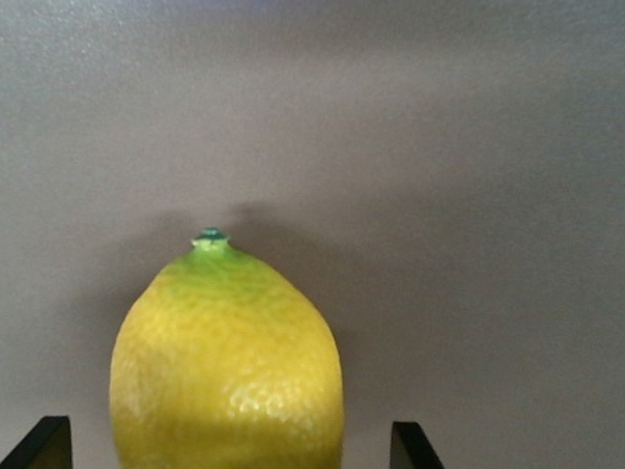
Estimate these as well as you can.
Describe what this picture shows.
A yellow lemon with a greenish stem end sits on a plain grey surface, with the dark tips of a gripper on either side of it.
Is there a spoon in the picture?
No, there is no spoon in the picture.
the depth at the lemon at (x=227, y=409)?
11.9 cm.
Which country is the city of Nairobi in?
Nairobi is in Kenya.
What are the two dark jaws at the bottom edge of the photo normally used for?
They are normally used for gripping and picking up objects.
